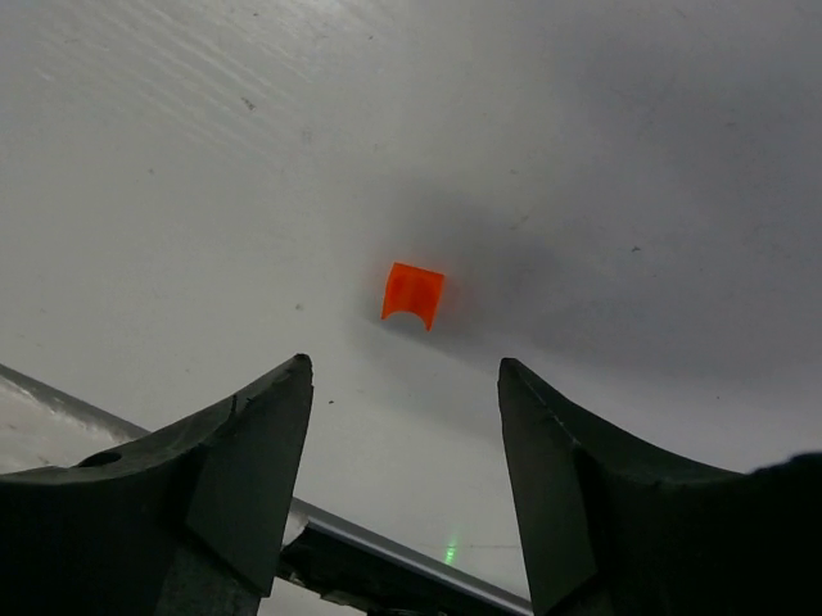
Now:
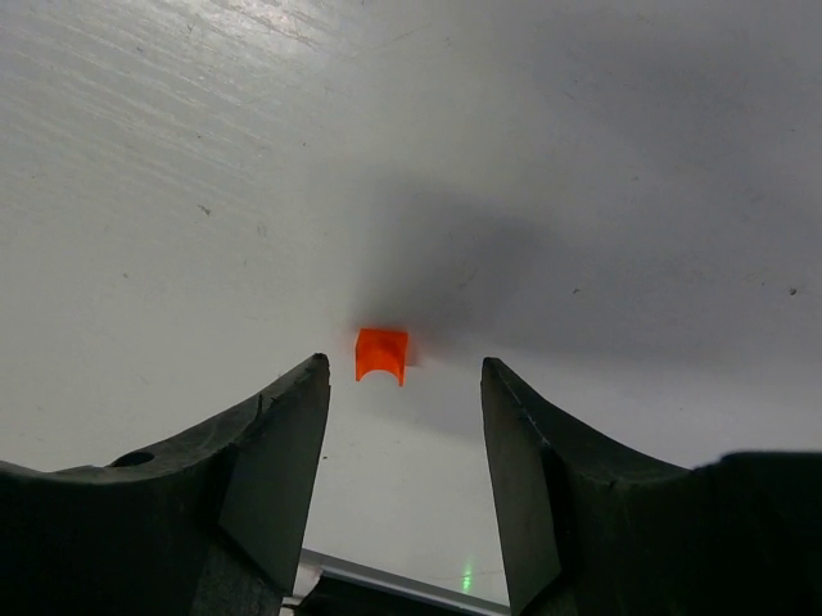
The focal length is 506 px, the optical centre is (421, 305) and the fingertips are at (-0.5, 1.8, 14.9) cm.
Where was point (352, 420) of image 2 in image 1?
[366, 365]
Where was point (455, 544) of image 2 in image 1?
[447, 515]
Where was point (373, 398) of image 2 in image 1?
[388, 351]
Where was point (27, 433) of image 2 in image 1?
[30, 335]
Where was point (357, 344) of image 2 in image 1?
[389, 278]
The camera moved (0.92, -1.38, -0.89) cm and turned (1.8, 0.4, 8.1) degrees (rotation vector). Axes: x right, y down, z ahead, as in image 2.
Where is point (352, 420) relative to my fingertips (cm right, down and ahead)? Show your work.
Match in image 1: (366, 365)
Lens distortion: small
Corrected for the turn = (366, 365) rotated by (-1.8, -0.4, -8.1) degrees = (372, 389)
Disparity in y = 389 - 420 = -31 px
Pixels from centre = 389 - 305 = 84 px
Depth = (focal length * move down - pixels from centre * move ahead) / disparity = (506 * (-1.38) - 84 * (-0.89)) / (-31) = (-698.28 - (-74.76)) / (-31) = -623.52 / (-31) = 20.1 cm
Right of the camera = (x - centre x) * depth / focal length = (352 - 421) * 20.1 / 506 = -2.7 cm
Down from the camera = (y - centre y) * depth / focal length = (420 - 305) * 20.1 / 506 = 4.6 cm
From the fingertips = (right, down, depth) - fingertips = (-2.7, 4.6, 20.1) - (-0.5, 1.8, 14.9) = (-2.2, 2.8, 5.2) cm
Between the fingers? no
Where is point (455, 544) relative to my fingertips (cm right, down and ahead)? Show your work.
Match in image 1: (447, 515)
Lens distortion: small
Corrected for the turn = (447, 515) rotated by (-1.8, -0.4, -8.1) degrees = (475, 528)
Disparity in x = 475 - 455 = 20 px
Pixels from centre = 475 - 421 = 54 px
Depth = (focal length * move right - pixels from centre * move ahead) / disparity = (506 * 0.92 - 54 * (-0.89)) / 20 = (465.52 - (-48.06)) / 20 = 513.58 / 20 = 25.7 cm
Right of the camera: about 1.7 cm
Down from the camera: about 12.3 cm
From the fingertips = (right, down, depth) - fingertips = (1.7, 12.3, 25.7) - (-0.5, 1.8, 14.9) = (2.2, 10.5, 10.8) cm
Between the fingers? no
